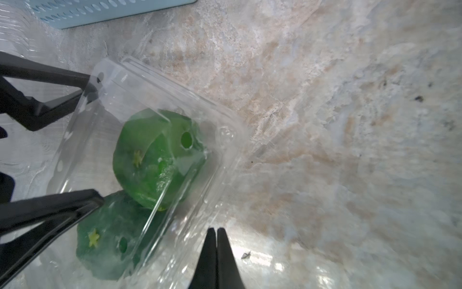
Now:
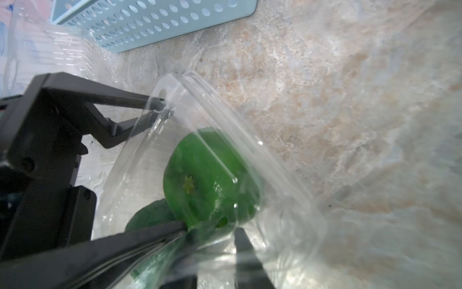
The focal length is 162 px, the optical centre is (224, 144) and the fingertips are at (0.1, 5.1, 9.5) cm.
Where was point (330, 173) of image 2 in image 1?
[252, 136]
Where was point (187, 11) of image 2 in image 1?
out of view
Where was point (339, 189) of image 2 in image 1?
[258, 148]
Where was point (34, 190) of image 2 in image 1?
out of view
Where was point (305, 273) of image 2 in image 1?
[236, 219]
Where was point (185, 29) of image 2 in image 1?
[134, 10]
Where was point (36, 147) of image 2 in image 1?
out of view
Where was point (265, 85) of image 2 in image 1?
[206, 66]
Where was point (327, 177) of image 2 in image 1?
[250, 139]
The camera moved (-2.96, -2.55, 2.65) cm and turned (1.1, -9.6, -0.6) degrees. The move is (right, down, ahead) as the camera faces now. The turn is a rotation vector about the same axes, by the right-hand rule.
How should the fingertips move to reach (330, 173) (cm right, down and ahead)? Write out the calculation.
Match in image 1: (252, 136)
Lens distortion: small
With the camera's turn undone = (252, 136) rotated by (-1.1, 9.6, 0.6) degrees = (281, 139)
Parallax in x = 281 - 330 = -49 px
Pixels from centre = 281 - 224 = 57 px
Depth = (focal length × move right - pixels from centre × move ahead) / parallax = (162 × (-2.96) - 57 × 2.65) / (-49) = (-479.52 - 151.05) / (-49) = -630.57 / (-49) = 12.9 cm
Right of the camera ≈ 8.4 cm
Down from the camera ≈ 2.1 cm
From the fingertips = (right, down, depth) - fingertips = (8.4, 2.1, 12.9) - (0.1, 5.1, 9.5) = (8.3, -3.0, 3.4) cm
Between the fingers? no
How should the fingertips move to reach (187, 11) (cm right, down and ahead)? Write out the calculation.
Match in image 1: out of view, so can't triangulate
Depth by eye ≈ 16.1 cm
Right of the camera ≈ -3.7 cm
Down from the camera ≈ -12.3 cm
From the fingertips = (right, down, depth) - fingertips = (-3.7, -12.3, 16.1) - (0.1, 5.1, 9.5) = (-3.8, -17.4, 6.6) cm
Between the fingers? no
